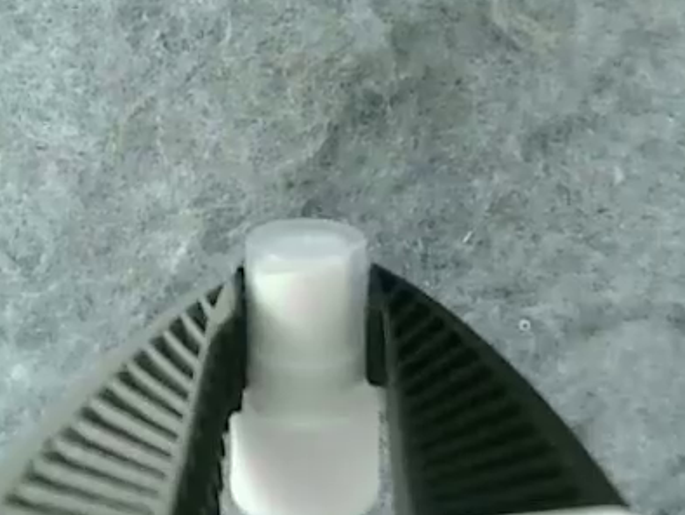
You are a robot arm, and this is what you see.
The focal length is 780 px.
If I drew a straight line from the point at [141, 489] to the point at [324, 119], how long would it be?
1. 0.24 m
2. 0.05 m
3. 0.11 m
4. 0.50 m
3.
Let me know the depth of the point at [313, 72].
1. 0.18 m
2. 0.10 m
1.
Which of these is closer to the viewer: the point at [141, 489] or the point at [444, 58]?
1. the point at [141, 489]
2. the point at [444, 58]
1.
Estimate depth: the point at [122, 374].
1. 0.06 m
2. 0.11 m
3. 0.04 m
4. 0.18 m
2.
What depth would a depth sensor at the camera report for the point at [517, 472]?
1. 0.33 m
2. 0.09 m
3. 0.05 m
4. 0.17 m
2.
